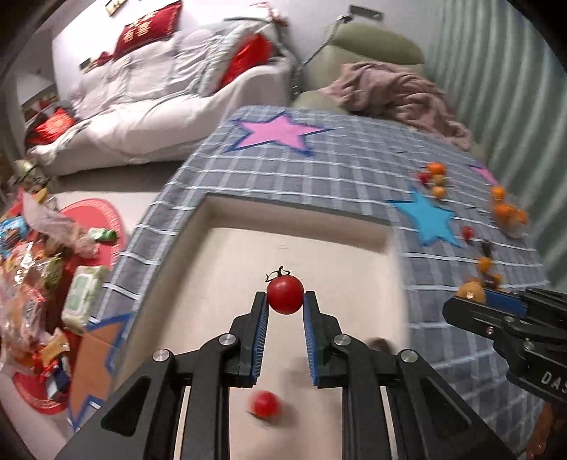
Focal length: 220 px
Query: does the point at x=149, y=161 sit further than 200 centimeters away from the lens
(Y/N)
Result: N
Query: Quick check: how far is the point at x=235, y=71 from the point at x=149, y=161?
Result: approximately 69 centimeters
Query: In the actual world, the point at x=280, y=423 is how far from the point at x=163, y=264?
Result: approximately 16 centimeters
